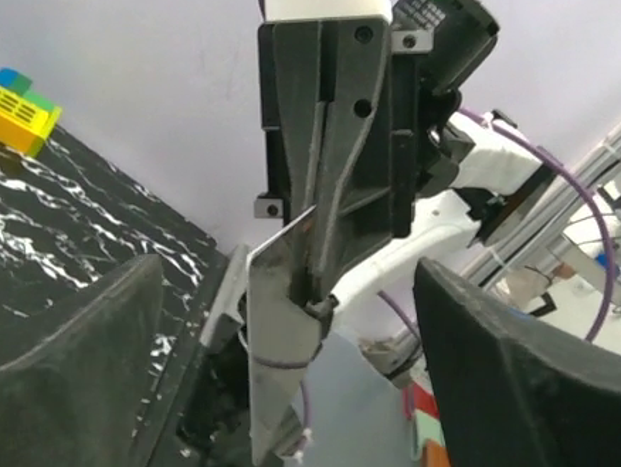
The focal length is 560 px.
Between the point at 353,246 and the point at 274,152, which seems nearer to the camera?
the point at 353,246

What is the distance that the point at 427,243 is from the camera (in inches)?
22.09

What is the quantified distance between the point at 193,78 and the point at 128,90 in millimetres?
93

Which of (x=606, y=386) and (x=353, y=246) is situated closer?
(x=606, y=386)

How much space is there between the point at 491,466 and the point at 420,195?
0.306 metres

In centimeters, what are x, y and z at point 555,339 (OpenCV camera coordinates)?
(4.0, 1.7, 9.2)

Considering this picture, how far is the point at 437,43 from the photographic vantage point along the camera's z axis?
0.306m

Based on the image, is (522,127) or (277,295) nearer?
(277,295)

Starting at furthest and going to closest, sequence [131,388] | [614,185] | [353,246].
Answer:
[614,185]
[353,246]
[131,388]

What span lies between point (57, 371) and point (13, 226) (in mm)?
522

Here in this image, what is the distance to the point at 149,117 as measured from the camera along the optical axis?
75.5 centimetres

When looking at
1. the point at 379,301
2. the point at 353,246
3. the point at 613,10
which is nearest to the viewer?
the point at 353,246

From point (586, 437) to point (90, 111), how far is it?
0.791 m

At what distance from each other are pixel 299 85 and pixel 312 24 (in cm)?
2.7

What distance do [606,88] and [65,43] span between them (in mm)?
718

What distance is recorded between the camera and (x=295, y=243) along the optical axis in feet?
0.628

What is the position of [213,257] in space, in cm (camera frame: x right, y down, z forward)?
(-13.4, 3.3, 76.8)

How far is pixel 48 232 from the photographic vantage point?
568mm

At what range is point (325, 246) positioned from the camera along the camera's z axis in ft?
0.645

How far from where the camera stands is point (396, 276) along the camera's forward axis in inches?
22.60

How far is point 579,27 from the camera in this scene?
2.268 feet

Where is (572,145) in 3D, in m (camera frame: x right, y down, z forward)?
(0.353, -0.119, 0.752)

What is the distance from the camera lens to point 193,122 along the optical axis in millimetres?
755
